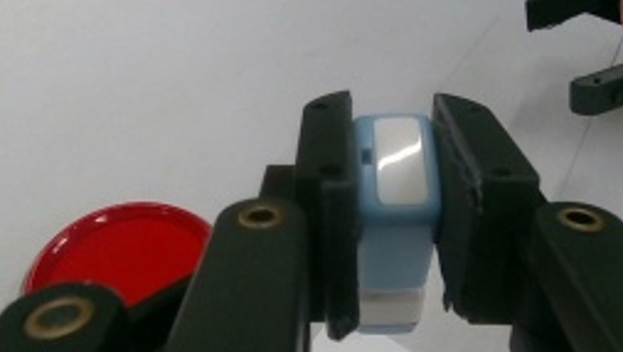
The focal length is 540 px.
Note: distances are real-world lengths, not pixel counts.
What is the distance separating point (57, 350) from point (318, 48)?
323 mm

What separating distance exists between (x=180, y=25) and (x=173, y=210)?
172 mm

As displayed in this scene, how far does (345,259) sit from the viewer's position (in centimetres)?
8.7

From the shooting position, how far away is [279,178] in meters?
0.097

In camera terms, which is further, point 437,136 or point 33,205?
point 33,205

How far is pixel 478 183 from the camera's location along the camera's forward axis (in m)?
0.082

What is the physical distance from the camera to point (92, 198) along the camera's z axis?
259 mm

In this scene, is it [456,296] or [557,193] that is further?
[557,193]

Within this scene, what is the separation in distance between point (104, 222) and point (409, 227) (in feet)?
0.556

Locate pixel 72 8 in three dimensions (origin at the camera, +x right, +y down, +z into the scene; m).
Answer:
(-0.155, -0.110, 0.366)

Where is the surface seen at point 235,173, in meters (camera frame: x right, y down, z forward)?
(-0.038, -0.001, 0.277)

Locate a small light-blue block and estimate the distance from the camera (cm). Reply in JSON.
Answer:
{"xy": [395, 217], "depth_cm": 9.9}

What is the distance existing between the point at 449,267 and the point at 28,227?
0.212 metres

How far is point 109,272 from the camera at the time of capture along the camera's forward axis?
0.717 ft

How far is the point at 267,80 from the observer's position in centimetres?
33.2

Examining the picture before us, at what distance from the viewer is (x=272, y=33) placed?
0.368 m

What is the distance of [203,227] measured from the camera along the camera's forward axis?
0.232 m

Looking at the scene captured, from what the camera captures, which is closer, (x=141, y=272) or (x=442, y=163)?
(x=442, y=163)
